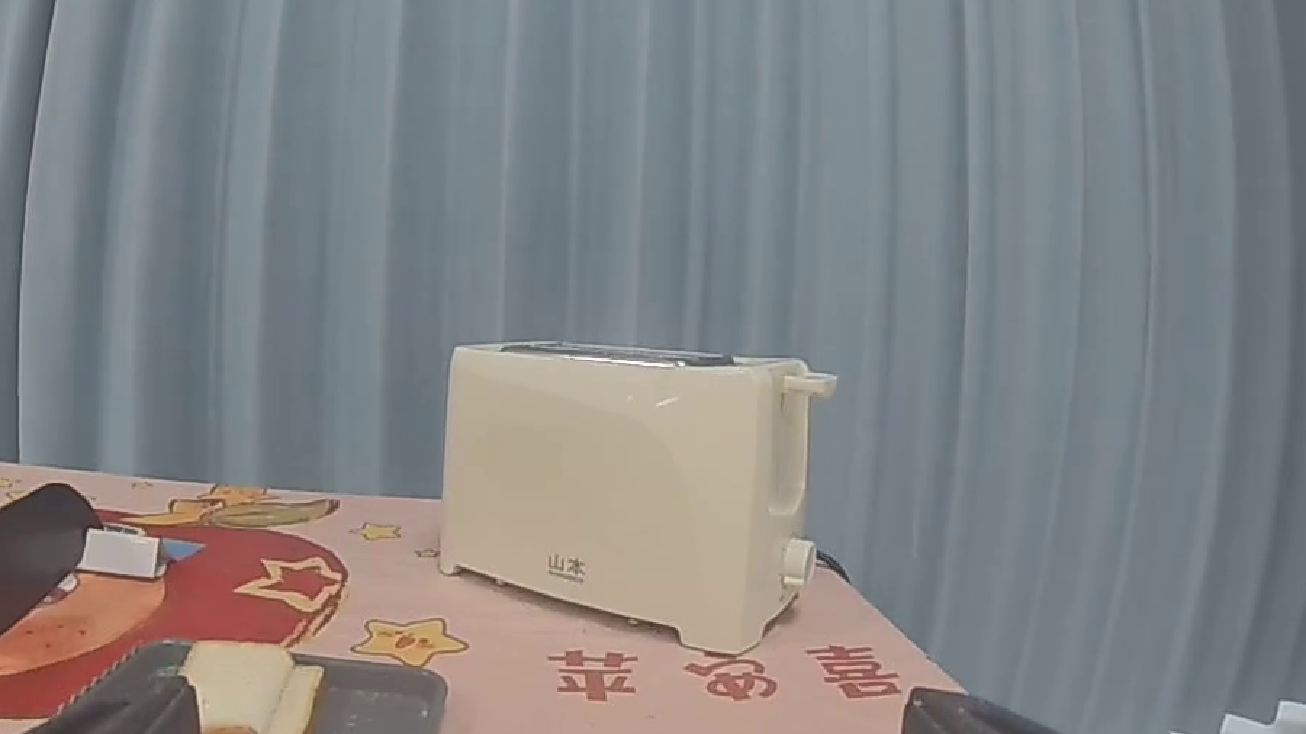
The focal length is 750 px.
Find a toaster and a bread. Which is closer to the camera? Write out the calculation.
Toaster: at (639, 485), depth ~ 41.9 cm
Bread: at (253, 694), depth ~ 28.2 cm
Compare the depths: 28.2 < 41.9
Closer: bread
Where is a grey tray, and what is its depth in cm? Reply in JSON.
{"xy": [378, 710], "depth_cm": 32.0}
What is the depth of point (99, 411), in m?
1.179
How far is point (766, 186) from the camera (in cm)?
116.2
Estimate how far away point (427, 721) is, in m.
0.302
